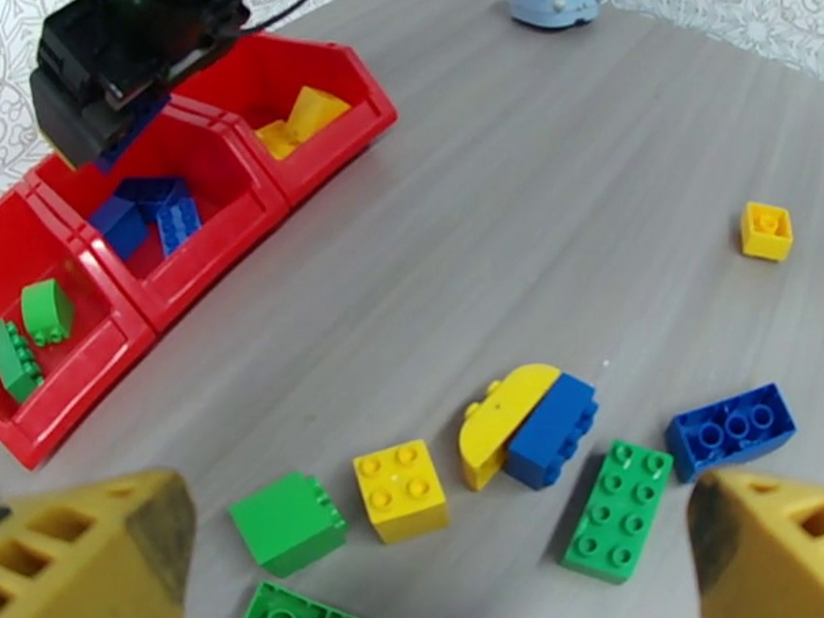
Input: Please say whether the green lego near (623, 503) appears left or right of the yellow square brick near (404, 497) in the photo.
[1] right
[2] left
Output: 1
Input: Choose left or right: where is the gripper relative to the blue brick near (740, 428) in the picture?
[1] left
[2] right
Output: 1
